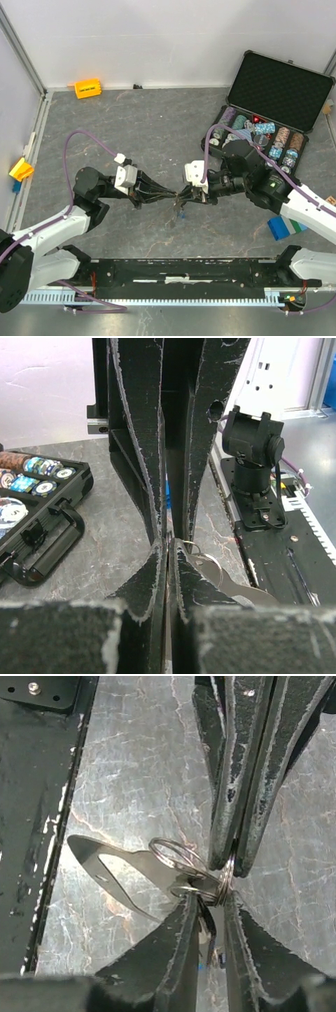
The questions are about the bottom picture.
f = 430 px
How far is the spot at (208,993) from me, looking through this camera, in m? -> The spot at (208,993) sits about 0.350 m away.
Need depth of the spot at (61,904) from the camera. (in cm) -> It's roughly 36.5 cm from the lens.
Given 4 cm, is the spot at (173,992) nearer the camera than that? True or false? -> False.
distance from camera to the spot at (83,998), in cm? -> Its depth is about 3.6 cm.
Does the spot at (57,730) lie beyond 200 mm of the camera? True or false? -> True.
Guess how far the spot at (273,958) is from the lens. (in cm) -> 8.6 cm from the camera.
